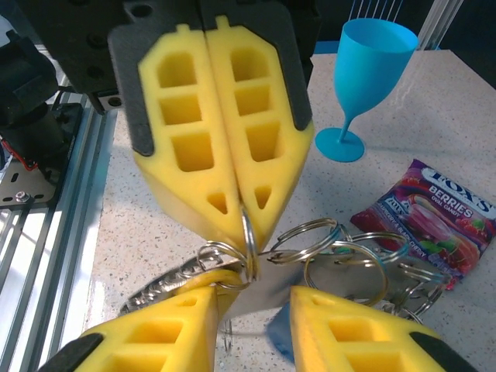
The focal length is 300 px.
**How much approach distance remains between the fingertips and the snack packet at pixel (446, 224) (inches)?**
8.9 inches.

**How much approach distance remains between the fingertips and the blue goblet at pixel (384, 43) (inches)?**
13.1 inches.

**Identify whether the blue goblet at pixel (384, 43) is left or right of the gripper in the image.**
Right.

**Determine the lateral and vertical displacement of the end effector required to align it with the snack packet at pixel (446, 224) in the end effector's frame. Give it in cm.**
Right 22.5 centimeters; down 11.8 centimeters.

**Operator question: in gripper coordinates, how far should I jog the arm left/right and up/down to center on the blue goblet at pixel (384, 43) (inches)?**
Right 6.3 inches; up 2.8 inches.

